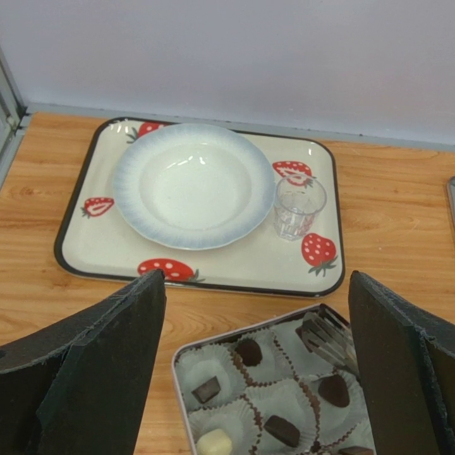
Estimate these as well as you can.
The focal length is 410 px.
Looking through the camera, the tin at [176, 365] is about 16.6 inches away.
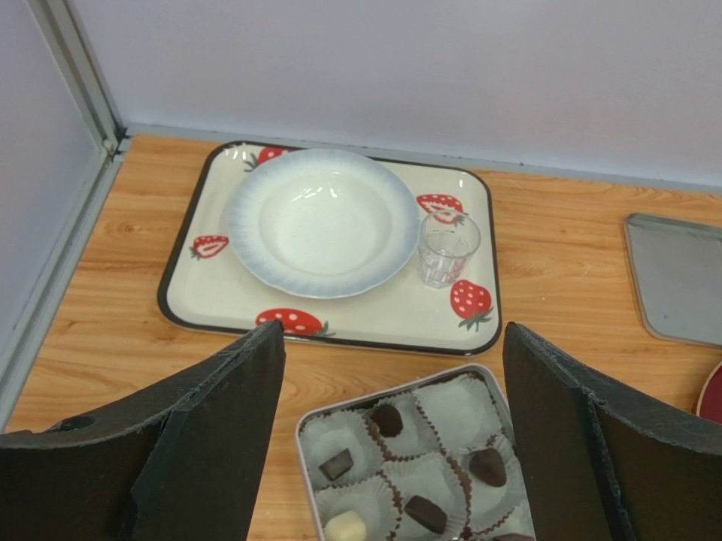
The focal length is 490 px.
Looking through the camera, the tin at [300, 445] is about 15.7 inches away.
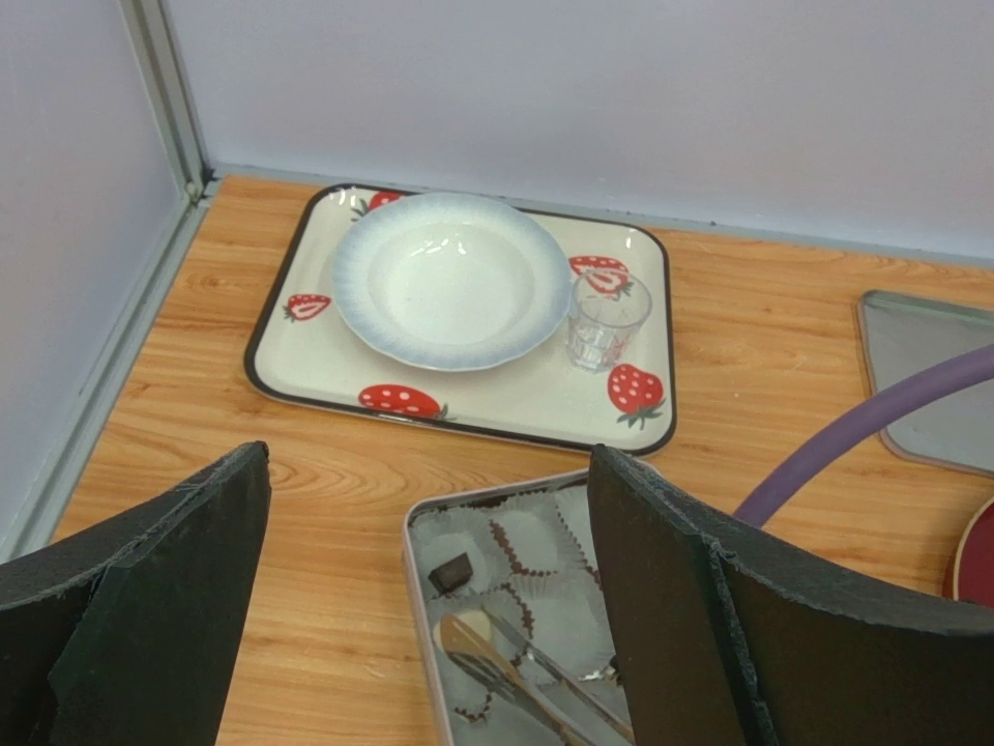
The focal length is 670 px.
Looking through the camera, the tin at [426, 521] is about 18.5 inches away.
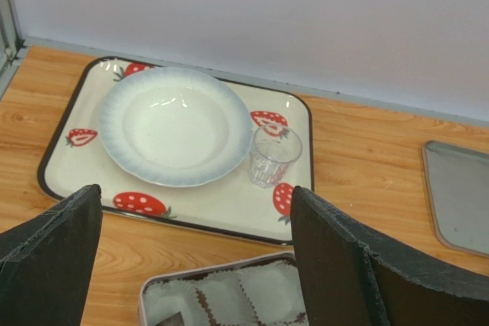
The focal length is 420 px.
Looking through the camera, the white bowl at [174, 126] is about 23.2 inches away.
